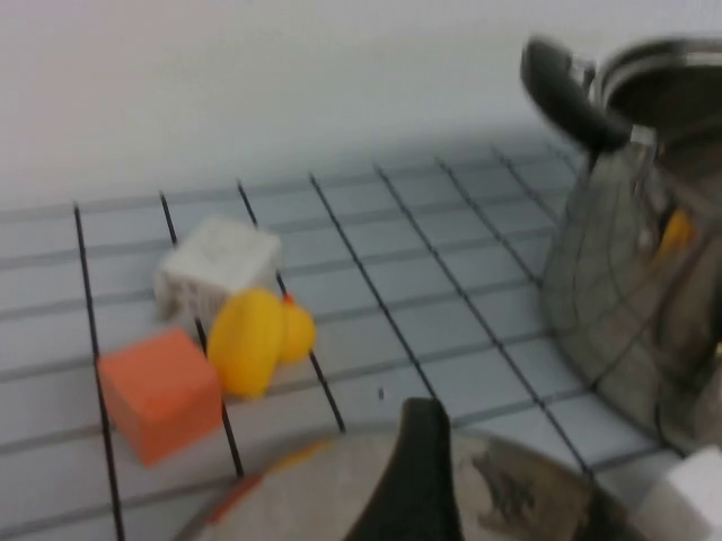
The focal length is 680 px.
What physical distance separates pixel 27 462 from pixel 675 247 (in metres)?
0.269

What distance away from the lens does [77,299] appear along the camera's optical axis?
1.132ft

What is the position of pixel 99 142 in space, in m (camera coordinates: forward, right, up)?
(0.405, -0.152, 0.081)

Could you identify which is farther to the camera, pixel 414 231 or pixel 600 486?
pixel 414 231

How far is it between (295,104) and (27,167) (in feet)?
0.537

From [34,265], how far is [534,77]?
0.266m

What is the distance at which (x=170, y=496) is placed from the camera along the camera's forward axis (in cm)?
26.4

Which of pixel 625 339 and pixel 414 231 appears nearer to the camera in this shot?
pixel 625 339

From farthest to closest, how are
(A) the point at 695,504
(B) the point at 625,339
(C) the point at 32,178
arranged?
(C) the point at 32,178 → (B) the point at 625,339 → (A) the point at 695,504

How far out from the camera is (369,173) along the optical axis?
48.0 centimetres

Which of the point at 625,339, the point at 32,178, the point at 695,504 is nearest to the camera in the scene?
the point at 695,504

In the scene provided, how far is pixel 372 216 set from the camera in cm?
43.7

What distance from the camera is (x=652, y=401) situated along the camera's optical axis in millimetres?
313

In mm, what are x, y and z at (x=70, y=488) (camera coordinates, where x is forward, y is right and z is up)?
(262, -109, -80)

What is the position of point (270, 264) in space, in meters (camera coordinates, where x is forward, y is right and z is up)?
(0.346, -0.044, 0.008)

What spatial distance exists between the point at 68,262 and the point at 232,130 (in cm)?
13.3

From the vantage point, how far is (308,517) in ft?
0.786

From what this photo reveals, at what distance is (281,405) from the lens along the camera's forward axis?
306mm

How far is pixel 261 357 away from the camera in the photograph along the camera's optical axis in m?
0.293

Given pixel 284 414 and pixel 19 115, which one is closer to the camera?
pixel 284 414

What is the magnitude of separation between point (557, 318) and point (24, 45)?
0.313 meters

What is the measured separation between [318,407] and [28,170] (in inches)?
9.03

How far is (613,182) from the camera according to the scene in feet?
0.983
